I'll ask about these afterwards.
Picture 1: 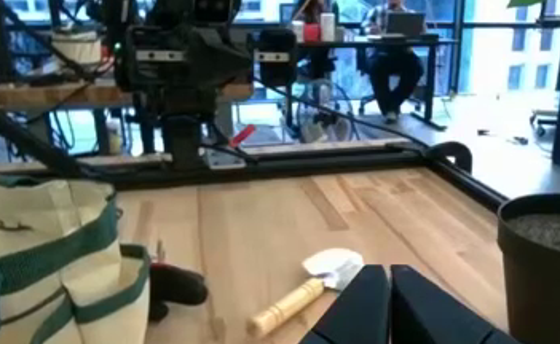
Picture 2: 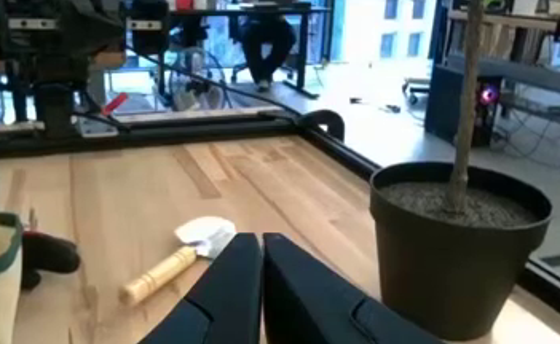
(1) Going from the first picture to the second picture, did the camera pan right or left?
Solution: right
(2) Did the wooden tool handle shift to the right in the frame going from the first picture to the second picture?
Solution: no
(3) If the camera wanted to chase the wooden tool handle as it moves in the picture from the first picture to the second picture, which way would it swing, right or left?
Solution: left
